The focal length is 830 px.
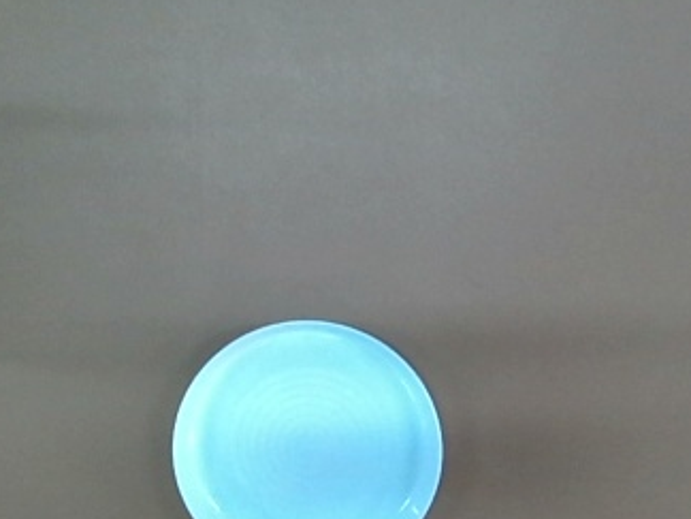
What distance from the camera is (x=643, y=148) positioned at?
553 millimetres

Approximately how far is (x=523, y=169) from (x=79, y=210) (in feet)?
0.98

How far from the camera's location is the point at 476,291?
0.56 meters

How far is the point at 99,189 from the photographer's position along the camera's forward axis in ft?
1.86

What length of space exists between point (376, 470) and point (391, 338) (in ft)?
0.31

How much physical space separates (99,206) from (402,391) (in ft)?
0.79

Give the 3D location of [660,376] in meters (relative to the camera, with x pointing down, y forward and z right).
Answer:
(0.083, 0.565, 0.221)

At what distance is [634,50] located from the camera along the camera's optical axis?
1.799ft

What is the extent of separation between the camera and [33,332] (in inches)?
22.67

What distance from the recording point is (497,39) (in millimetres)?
550

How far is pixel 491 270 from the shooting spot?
0.56 meters

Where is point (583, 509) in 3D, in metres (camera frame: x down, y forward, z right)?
(0.180, 0.574, 0.171)

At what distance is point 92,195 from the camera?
56.7cm

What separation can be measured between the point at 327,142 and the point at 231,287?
118mm

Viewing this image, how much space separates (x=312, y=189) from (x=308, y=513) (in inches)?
8.98

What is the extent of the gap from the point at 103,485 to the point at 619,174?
419mm

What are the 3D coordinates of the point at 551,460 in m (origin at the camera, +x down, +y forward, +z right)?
(0.143, 0.572, 0.147)

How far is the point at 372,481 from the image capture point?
575 millimetres
